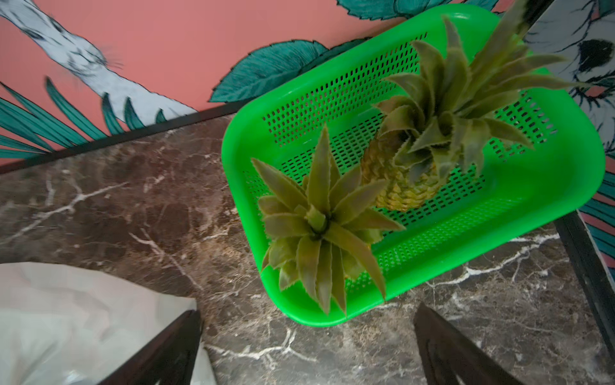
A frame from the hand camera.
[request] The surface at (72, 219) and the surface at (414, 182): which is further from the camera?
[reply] the surface at (72, 219)
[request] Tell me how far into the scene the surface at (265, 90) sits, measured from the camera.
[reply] approx. 42.6 cm
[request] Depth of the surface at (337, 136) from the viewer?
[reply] approx. 35.8 cm
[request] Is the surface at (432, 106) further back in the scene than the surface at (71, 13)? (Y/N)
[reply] N
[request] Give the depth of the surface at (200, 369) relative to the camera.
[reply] approx. 30.2 cm
